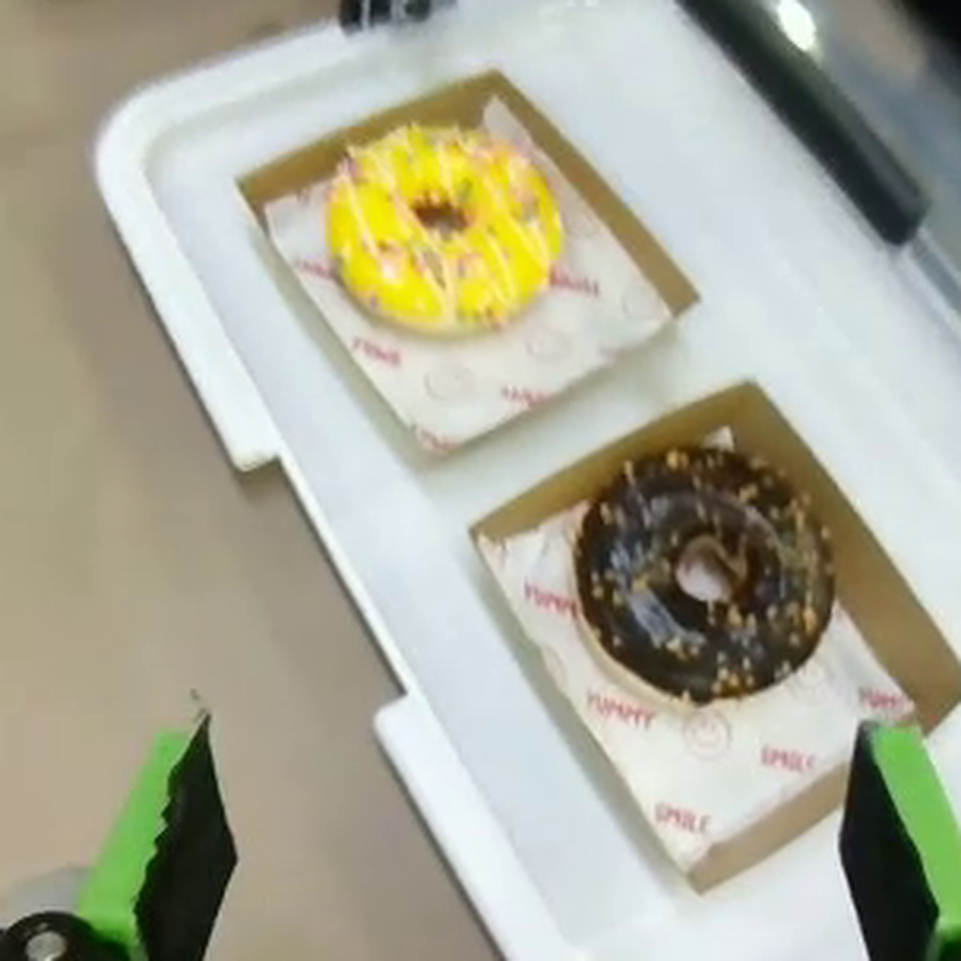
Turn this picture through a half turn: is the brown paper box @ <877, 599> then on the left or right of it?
Left

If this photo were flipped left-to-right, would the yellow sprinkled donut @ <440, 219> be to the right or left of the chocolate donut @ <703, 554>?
Right

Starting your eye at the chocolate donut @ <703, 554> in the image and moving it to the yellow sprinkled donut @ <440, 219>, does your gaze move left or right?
Left

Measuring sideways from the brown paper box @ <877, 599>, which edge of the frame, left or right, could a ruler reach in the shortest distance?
Right

